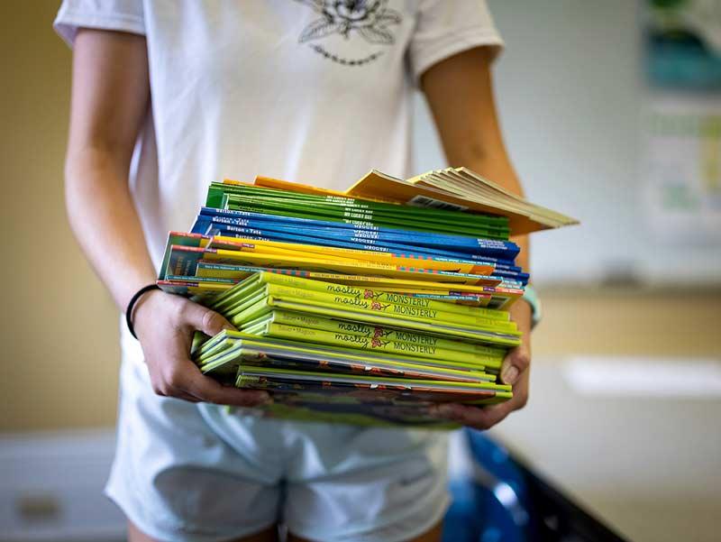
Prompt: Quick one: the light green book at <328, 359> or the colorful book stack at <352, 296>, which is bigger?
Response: The colorful book stack.

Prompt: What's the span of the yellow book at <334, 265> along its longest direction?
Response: 24.2 centimeters.

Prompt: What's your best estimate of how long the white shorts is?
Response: 36.5 centimeters.

